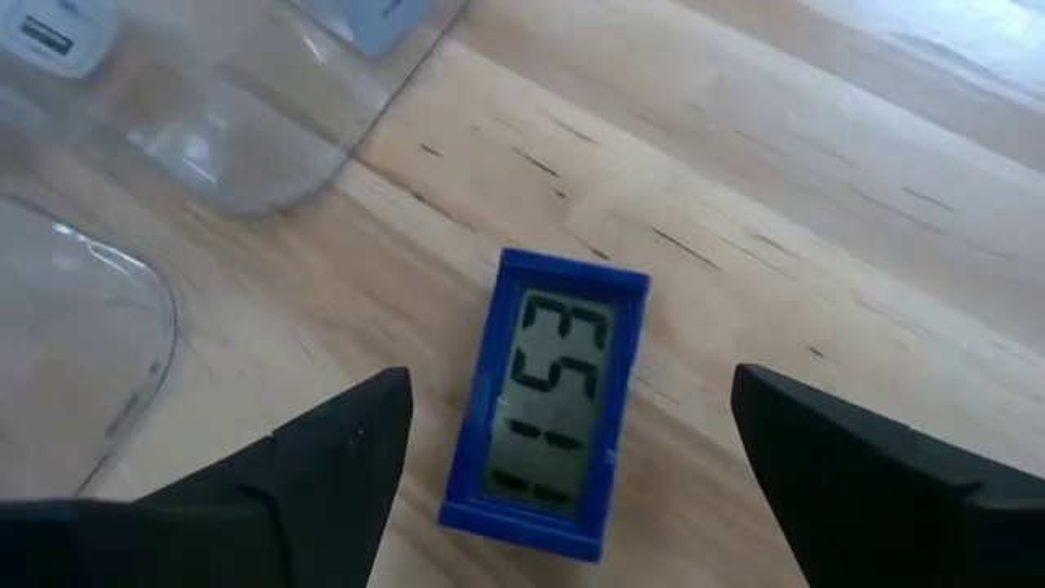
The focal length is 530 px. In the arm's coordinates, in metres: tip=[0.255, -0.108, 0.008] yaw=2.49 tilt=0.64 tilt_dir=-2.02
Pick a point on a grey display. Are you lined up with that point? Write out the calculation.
Grey display: pixel (547, 392)
Where the gripper would land, going straight down: (586, 387)
Error right in the image ~ -0.009 m
Error up in the image ~ 0.000 m
Image right, in the arm's axes = (cos(yaw), sin(yaw)) = (cos(2.49), sin(2.49)) = (-0.795, 0.606)
Image up, in the arm's axes = (-sin(yaw), cos(yaw)) = (-0.606, -0.795)
Move = error right * image right + error up * image up = -0.009 * (-0.795, 0.606) + 0.000 * (-0.606, -0.795) = (0.007, -0.005) m
Target = tip + move = (0.255, -0.108) + (0.007, -0.005) = (0.262, -0.113) m
Length of the move = sqrt(0.007**2 + (-0.005)**2) = 0.009 m
Lined up (within 0.02 m)? 0.009 < 0.02, so yes
